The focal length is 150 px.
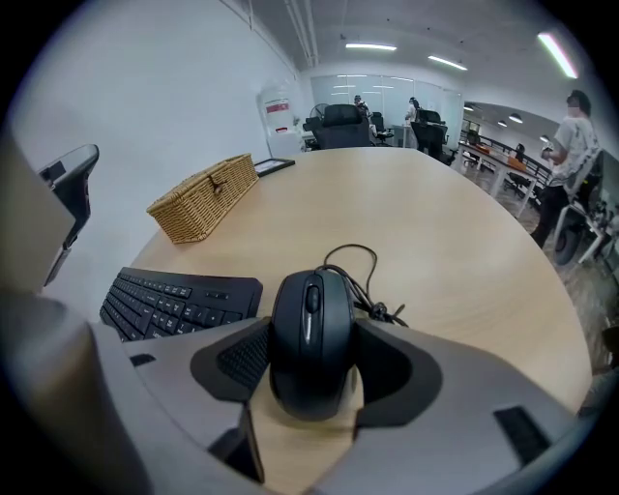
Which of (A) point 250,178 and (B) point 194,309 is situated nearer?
(B) point 194,309

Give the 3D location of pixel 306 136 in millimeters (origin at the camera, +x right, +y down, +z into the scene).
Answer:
(-78, -1500, 1687)

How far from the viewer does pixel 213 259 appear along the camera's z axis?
208 millimetres

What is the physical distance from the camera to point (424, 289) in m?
0.13

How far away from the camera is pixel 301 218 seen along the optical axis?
0.815ft

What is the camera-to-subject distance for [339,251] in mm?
186

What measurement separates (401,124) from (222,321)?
587.8 cm

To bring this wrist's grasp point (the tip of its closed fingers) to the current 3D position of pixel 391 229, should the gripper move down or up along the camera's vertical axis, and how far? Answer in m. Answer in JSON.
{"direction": "up", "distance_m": 0.081}

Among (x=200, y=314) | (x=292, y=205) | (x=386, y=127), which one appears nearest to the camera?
(x=200, y=314)

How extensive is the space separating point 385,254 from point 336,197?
16.5 centimetres

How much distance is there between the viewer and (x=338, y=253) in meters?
0.18

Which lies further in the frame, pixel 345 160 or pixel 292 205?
pixel 345 160

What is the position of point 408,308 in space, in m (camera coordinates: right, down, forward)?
(0.094, 0.059, 0.121)

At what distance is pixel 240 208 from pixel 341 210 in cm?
23.2

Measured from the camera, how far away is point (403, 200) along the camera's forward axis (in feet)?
0.82

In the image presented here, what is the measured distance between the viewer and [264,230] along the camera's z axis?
240mm

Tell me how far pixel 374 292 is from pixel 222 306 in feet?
0.51

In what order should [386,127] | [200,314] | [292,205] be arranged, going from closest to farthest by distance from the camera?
1. [200,314]
2. [292,205]
3. [386,127]

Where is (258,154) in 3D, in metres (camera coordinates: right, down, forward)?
(-0.440, -0.779, 1.049)

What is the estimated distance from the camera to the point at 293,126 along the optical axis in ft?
3.75

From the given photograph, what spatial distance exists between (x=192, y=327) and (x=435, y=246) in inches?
12.04

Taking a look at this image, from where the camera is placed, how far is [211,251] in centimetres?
22.2

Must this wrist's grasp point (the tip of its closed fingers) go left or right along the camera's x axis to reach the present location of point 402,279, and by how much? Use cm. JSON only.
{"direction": "right", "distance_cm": 10.7}

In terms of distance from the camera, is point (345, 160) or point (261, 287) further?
point (345, 160)

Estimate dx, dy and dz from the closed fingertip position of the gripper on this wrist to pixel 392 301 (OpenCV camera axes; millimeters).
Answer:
(87, 0, 24)

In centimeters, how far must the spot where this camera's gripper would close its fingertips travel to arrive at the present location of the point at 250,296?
6.4

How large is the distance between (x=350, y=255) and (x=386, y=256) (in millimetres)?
45
